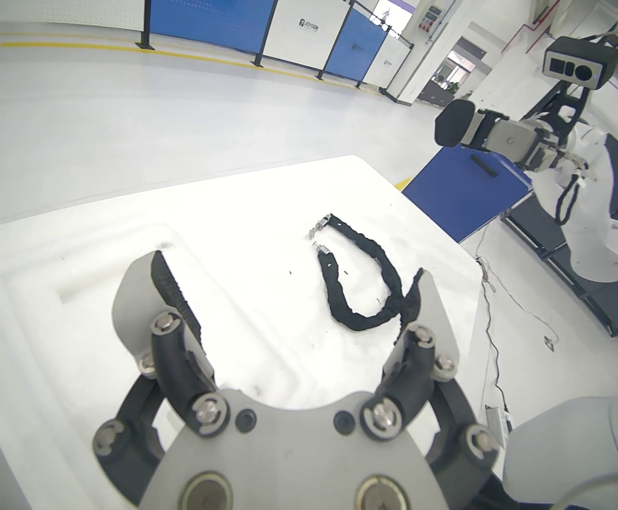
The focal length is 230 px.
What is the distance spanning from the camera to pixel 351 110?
11.500 feet

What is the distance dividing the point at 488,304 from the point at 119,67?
342.9cm

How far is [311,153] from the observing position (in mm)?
2070

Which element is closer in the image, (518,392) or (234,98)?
(518,392)

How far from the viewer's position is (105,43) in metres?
1.686

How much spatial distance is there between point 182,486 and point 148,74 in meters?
2.472

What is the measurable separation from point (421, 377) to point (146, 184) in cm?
135.7

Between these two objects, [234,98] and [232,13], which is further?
[232,13]

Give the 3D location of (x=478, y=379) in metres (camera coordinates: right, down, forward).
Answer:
(1.073, 0.707, 1.289)

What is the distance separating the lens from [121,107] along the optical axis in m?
1.344

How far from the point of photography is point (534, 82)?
4156mm

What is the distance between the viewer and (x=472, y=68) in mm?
4818

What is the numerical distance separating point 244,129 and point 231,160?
0.490 m

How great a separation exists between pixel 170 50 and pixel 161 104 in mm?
1162

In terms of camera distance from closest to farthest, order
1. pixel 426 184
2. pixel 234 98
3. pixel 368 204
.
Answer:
pixel 368 204 < pixel 426 184 < pixel 234 98

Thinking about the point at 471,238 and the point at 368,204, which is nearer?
the point at 368,204

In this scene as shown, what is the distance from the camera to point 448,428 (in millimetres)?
69

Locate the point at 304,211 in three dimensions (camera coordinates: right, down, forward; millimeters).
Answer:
(20, -105, 512)

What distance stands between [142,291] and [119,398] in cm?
16.2

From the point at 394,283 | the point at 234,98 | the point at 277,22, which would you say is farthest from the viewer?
the point at 277,22

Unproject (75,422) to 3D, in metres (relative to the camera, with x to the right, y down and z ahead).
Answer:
(-0.161, 0.119, 0.152)

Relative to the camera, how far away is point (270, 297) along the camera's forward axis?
0.345m

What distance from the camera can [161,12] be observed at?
1894mm
